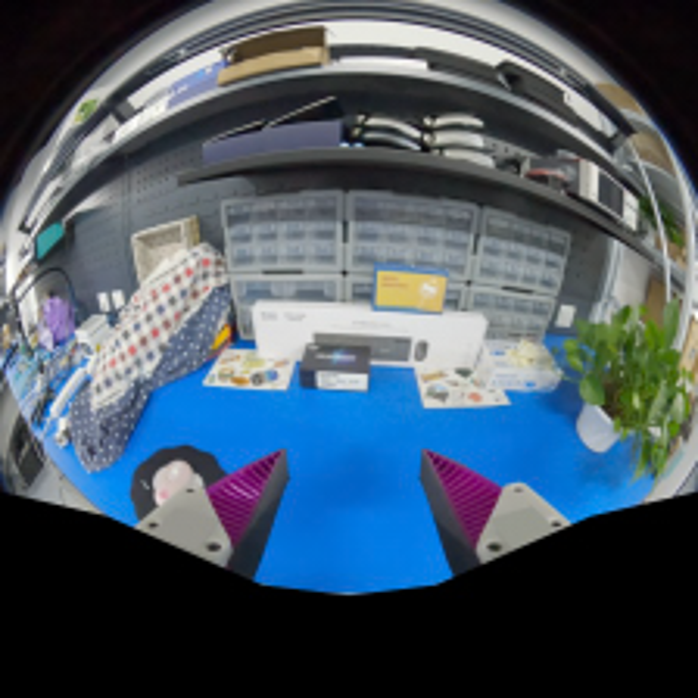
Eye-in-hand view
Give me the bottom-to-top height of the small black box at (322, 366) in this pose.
2.2 in

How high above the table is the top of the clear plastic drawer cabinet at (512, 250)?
14.5 in

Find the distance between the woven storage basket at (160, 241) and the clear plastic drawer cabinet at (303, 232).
22.5 in

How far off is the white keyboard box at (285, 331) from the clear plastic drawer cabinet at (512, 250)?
22.6 in

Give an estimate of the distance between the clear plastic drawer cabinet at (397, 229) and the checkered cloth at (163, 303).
22.0 in

